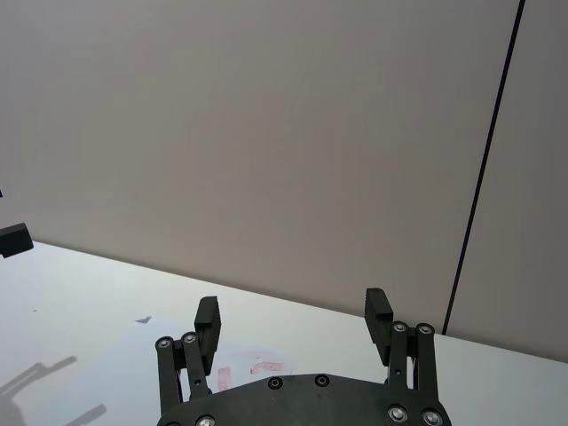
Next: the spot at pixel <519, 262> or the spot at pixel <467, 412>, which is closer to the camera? the spot at pixel <467, 412>
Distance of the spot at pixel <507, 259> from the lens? 0.419 meters
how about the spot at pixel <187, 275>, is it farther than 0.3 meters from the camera yes
